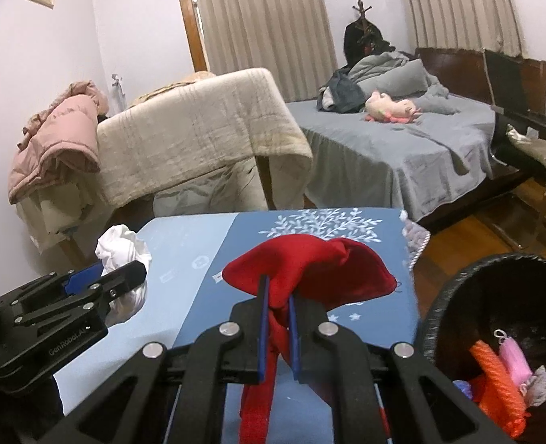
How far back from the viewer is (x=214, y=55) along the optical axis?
2.053 meters

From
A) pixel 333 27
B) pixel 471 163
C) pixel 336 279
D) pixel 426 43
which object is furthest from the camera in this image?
pixel 333 27

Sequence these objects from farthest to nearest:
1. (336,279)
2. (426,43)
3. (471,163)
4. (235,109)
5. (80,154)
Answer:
(426,43) > (471,163) > (235,109) > (80,154) > (336,279)

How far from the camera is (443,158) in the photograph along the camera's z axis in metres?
0.788

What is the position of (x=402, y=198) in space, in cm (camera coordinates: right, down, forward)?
(46.0, -8.3, 78.2)

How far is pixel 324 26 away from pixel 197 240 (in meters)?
2.936

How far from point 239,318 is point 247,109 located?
2.282 ft

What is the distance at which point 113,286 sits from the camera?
13.2 cm

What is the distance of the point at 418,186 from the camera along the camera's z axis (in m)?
0.800

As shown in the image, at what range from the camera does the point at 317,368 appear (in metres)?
0.063

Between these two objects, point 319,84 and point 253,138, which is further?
point 319,84

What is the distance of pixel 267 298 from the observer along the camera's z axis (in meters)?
0.096

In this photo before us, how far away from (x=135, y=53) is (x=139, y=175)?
2.217 meters

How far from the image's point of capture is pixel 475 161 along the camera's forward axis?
84.7cm

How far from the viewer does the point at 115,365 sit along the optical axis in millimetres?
249

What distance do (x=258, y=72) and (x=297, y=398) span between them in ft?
2.485

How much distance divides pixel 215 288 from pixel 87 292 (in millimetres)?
248

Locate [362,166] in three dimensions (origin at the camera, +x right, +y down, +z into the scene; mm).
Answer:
(349, -217, 901)

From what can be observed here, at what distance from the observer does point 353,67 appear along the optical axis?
1.524 m

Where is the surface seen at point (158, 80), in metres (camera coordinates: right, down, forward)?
(-1.207, -1.472, 2.056)

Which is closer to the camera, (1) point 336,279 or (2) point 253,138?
(1) point 336,279

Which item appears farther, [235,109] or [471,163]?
[471,163]

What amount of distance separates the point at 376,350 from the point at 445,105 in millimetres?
1731
